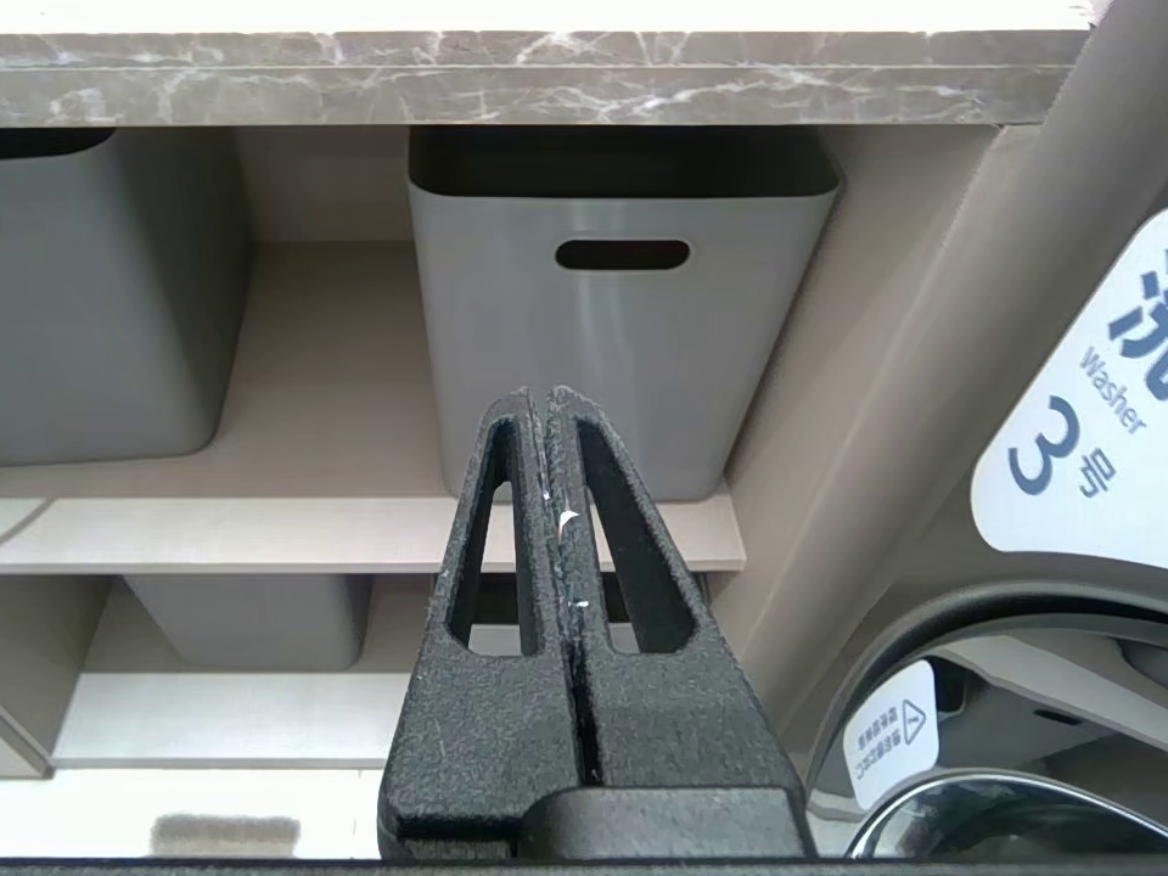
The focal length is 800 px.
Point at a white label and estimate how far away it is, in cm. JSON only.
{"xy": [892, 728], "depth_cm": 39.5}
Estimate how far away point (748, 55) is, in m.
0.293
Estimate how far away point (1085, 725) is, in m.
0.287
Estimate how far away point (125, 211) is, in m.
0.522
